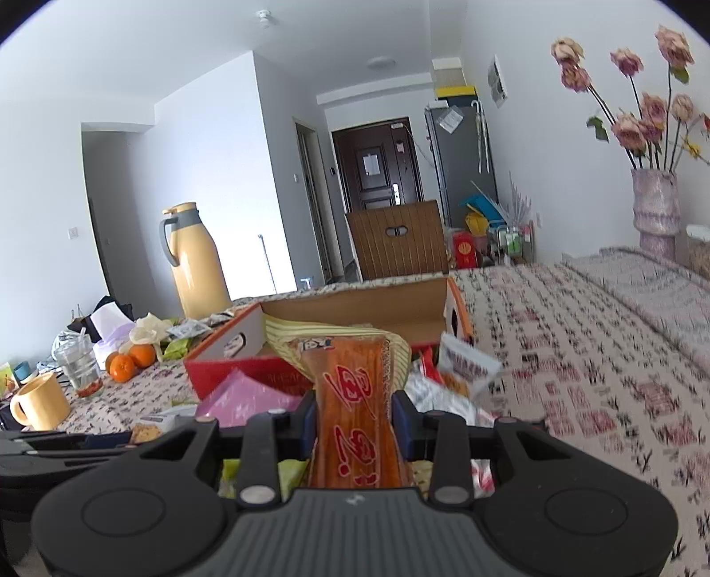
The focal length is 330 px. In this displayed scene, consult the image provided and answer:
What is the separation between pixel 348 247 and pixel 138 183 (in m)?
2.979

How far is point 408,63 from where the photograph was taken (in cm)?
309.3

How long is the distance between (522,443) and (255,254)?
3.137m

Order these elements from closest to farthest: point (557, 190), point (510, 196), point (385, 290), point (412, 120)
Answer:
1. point (385, 290)
2. point (557, 190)
3. point (510, 196)
4. point (412, 120)

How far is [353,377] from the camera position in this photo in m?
0.142

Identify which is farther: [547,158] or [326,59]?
[326,59]

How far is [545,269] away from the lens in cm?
66.7

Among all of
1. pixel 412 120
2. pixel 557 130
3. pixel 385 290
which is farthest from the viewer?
pixel 412 120

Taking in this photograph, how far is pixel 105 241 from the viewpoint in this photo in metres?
3.243

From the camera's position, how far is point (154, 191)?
9.557 ft

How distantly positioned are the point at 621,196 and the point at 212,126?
3.229m

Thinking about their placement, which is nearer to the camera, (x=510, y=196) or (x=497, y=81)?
(x=497, y=81)

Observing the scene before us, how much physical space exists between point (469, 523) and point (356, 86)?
4955mm

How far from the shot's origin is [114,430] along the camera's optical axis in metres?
0.345

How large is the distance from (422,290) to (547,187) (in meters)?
1.503

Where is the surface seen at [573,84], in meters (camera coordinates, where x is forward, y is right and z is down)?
(0.436, 0.450, -0.488)

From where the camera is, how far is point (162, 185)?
2871 millimetres

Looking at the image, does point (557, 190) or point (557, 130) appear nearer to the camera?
point (557, 130)

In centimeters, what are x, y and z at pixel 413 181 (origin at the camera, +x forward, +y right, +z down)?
(445.5, 82.7, -202.0)

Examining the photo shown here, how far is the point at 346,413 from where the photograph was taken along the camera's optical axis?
0.131 metres

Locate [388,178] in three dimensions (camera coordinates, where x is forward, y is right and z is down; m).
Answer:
(4.517, 0.464, -2.091)

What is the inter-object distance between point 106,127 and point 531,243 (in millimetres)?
3890

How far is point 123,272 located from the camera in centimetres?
335.7
